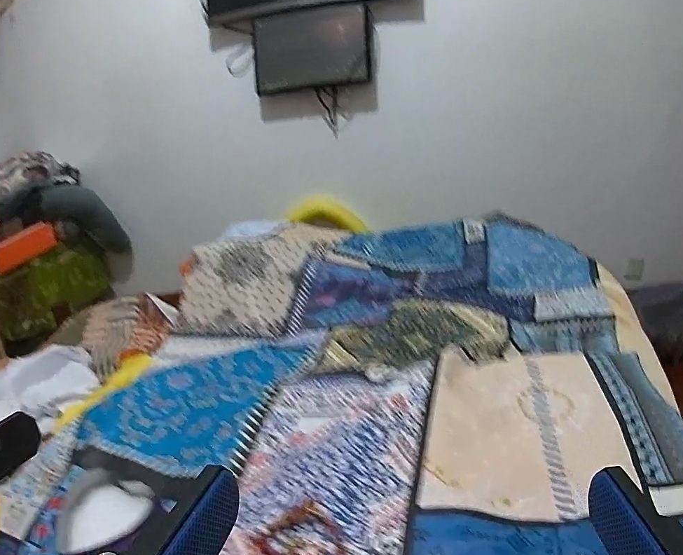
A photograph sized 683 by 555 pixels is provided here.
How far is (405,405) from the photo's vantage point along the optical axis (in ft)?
1.09

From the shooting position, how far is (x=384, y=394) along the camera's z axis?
13.52 inches

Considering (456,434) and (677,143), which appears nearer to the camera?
(456,434)

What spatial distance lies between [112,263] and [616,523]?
2.06m

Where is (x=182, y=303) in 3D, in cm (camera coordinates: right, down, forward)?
(-29.2, 3.9, 75.6)

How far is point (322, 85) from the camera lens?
136.8 centimetres

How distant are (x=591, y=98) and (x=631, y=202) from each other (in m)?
0.44

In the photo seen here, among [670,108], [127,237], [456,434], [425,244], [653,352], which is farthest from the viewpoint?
[127,237]

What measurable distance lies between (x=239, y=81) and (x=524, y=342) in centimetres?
139.2

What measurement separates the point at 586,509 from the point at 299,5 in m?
1.54

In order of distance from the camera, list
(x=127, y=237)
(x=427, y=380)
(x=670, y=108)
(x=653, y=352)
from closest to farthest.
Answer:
(x=427, y=380) < (x=653, y=352) < (x=670, y=108) < (x=127, y=237)

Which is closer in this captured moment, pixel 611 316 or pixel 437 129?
pixel 611 316

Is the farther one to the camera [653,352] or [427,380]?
[653,352]

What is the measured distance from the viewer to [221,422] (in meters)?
0.39

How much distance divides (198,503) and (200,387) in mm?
395

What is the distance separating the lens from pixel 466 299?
26.46 inches

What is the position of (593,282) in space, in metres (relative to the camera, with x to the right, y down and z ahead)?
(0.435, -0.005, 0.665)

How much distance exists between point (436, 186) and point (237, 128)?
0.76 meters

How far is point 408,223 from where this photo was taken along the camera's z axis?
1.58 metres

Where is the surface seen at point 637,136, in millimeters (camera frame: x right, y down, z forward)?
(1061, -586, 1284)

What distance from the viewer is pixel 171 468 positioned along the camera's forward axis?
350 mm

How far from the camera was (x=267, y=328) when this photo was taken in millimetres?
680

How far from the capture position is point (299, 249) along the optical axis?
2.645 ft
